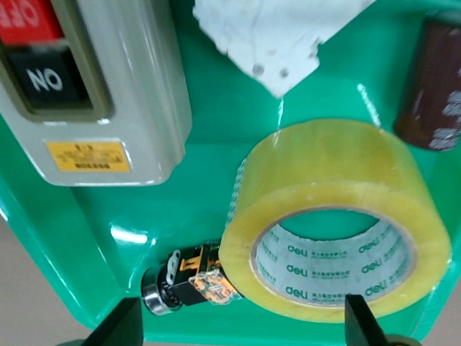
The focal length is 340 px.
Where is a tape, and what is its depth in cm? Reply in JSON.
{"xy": [316, 166], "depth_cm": 14.6}
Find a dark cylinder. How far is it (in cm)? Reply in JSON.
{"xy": [460, 42], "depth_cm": 12.2}
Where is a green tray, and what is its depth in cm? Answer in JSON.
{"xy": [66, 226], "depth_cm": 21.9}
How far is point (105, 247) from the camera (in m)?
0.251
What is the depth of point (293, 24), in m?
0.113
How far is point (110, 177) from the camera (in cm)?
14.2
